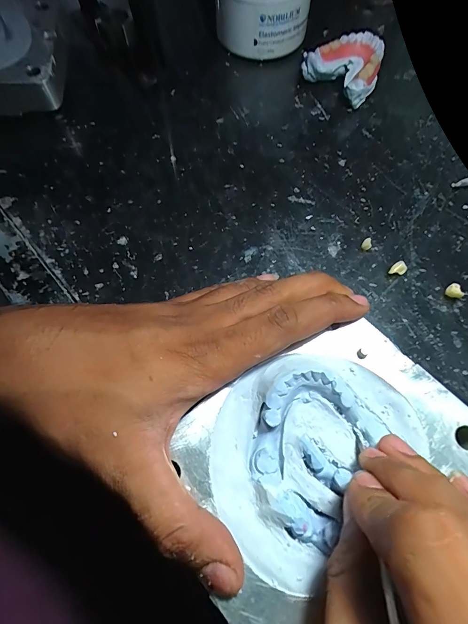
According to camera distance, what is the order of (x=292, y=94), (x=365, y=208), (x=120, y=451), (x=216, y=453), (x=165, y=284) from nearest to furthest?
(x=120, y=451) < (x=216, y=453) < (x=165, y=284) < (x=365, y=208) < (x=292, y=94)

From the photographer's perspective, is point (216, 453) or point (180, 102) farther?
point (180, 102)

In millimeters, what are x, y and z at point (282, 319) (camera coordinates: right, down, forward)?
(23, 3, 159)

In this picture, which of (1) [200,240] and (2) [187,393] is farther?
(1) [200,240]

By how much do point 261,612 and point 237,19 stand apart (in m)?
0.408

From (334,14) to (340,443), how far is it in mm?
433

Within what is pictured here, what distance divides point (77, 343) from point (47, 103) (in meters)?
0.256

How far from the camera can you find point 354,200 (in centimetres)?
26.0

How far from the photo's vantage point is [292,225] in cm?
25.1

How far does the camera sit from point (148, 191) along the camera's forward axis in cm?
26.6

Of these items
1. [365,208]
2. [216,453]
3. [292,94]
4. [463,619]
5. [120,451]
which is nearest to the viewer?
[463,619]

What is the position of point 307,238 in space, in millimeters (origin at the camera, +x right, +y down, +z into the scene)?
(54, -54, 247)

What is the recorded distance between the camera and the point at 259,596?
0.439 ft

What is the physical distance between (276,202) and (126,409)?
19.0 cm

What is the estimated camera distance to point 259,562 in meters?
0.138

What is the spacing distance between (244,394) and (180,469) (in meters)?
0.045

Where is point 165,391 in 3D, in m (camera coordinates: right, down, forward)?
(-0.029, 0.034, 0.144)

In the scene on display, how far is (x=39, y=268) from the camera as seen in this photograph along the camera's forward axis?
9.51 inches

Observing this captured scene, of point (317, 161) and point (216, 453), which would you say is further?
point (317, 161)

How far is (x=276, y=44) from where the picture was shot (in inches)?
12.25

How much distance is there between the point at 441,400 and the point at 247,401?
0.095 metres

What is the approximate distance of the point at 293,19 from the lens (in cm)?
29.7

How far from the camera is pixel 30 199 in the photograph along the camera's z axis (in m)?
0.268
